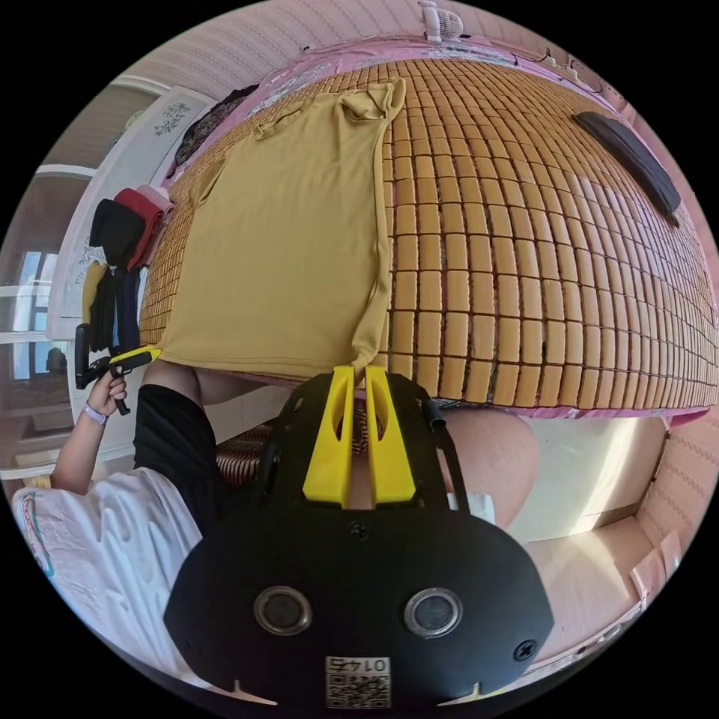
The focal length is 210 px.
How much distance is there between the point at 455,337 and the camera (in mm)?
186

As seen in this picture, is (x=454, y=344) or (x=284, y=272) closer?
(x=454, y=344)

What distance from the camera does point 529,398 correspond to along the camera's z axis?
165 mm

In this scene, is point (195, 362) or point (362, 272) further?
point (195, 362)

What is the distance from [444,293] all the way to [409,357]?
0.072 m

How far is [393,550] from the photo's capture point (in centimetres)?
3.9

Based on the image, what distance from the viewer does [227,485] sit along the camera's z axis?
0.301 meters

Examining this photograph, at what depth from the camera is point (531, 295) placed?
0.512ft

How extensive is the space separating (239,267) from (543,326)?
40.5cm

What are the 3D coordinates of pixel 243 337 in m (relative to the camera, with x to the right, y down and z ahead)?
(-0.171, -0.043, 0.274)

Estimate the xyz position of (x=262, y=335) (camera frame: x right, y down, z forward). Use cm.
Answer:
(-13.3, -4.2, 26.2)

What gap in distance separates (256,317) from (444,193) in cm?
28.2

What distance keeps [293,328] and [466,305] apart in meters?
0.194

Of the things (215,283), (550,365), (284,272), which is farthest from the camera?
(215,283)

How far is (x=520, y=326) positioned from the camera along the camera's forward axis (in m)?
0.164

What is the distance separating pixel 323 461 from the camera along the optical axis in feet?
0.221

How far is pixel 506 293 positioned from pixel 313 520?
0.222 m

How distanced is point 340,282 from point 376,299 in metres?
0.051

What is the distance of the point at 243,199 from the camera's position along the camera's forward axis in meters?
0.284

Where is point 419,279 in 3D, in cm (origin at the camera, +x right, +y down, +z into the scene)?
(5.7, -8.8, 19.6)

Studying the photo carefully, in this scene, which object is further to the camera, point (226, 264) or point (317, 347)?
point (226, 264)

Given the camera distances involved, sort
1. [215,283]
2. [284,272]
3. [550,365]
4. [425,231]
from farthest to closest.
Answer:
[215,283]
[284,272]
[425,231]
[550,365]

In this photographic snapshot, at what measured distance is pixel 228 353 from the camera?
0.286 m
